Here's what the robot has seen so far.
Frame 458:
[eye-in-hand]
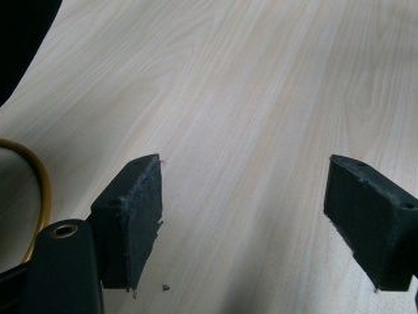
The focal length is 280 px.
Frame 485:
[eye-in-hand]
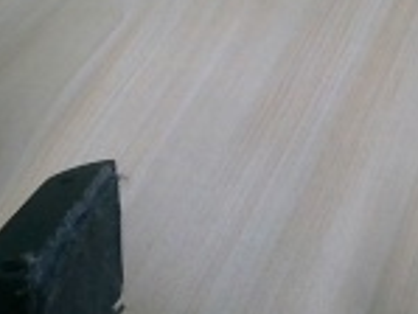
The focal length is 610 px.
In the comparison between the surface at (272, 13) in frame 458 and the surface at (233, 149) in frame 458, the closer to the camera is the surface at (233, 149) in frame 458.
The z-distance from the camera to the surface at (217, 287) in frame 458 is 6 inches.
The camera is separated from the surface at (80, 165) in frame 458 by 8 inches.
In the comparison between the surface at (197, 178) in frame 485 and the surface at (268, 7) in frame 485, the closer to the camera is the surface at (197, 178) in frame 485.
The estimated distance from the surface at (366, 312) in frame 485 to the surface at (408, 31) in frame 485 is 4 inches.
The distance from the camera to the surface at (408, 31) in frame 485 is 9 inches.
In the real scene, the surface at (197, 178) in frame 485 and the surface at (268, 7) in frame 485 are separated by 3 inches, point to point.
